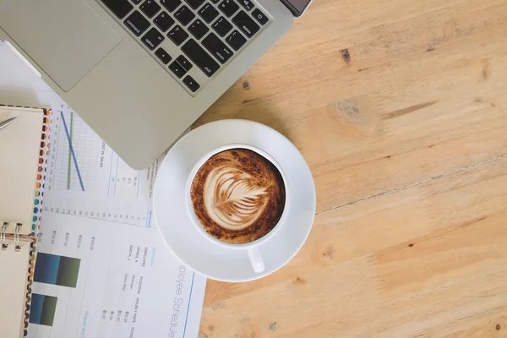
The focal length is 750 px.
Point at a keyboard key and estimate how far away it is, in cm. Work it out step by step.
Location: (200, 57)
Edge pixels: (186, 42), (215, 72)
Size in the image = √((215 − 186)² + (72 − 42)²) = 42 px
Physical size ≈ 4.1 cm
Distance = focal length × physical size ÷ size in the image = 750 × 4.1 ÷ 42 = 73.2 cm
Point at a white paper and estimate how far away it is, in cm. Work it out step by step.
Location: (95, 177)
Edge pixels: (51, 139), (155, 226)
Size in the image = √((155 − 51)² + (226 − 139)²) = 136 px
Physical size ≈ 14.3 cm
Distance = focal length × physical size ÷ size in the image = 750 × 14.3 ÷ 136 = 78.9 cm
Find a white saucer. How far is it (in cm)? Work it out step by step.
Location: (193, 238)
Edge pixels: (155, 211), (313, 191)
Size in the image = √((313 − 155)² + (211 − 191)²) = 159 px
Physical size ≈ 16.3 cm
Distance = focal length × physical size ÷ size in the image = 750 × 16.3 ÷ 159 = 76.9 cm
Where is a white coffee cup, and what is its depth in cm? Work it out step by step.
Location: (258, 242)
Edge pixels: (215, 149), (263, 270)
Size in the image = √((263 − 215)² + (270 − 149)²) = 130 px
Physical size ≈ 12.8 cm
Distance = focal length × physical size ÷ size in the image = 750 × 12.8 ÷ 130 = 73.8 cm
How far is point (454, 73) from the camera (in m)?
0.80
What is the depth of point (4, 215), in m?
0.77
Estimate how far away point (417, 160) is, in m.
0.80
